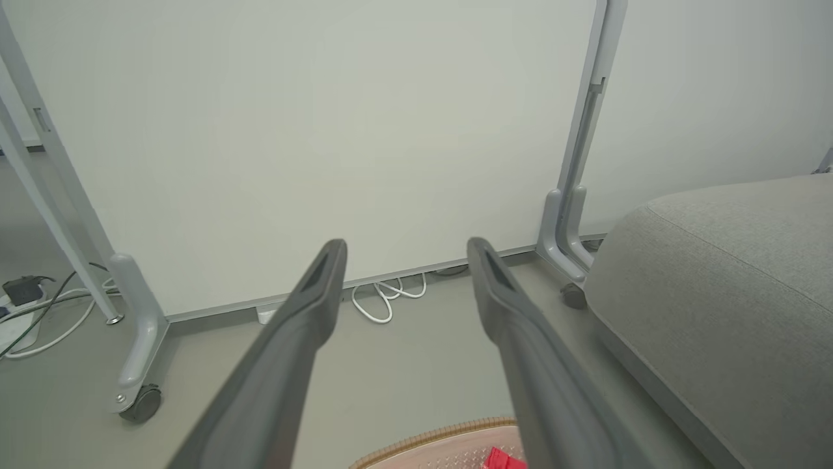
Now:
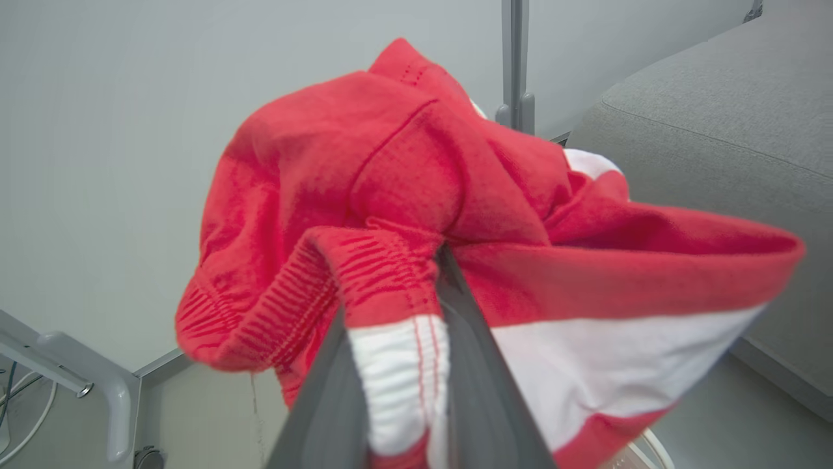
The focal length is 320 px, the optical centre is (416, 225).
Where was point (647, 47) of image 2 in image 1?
[705, 176]
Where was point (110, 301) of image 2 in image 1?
[181, 247]
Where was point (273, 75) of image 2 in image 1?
[377, 111]
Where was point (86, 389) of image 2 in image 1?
[115, 319]
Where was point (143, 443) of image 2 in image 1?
[150, 380]
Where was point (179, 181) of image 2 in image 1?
[276, 169]
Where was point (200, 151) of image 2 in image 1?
[301, 151]
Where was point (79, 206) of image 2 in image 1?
[196, 163]
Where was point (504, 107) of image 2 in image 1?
[556, 191]
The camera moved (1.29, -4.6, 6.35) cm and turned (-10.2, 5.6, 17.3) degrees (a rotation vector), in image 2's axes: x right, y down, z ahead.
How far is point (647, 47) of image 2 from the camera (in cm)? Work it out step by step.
Same point in image 1: (705, 176)
Lens distortion: too large to triangulate
Depth by eye ≈ 90.6 cm
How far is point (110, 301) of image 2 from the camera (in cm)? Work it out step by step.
Same point in image 1: (181, 247)
Lens distortion: too large to triangulate
Depth by eye ≈ 51.5 cm
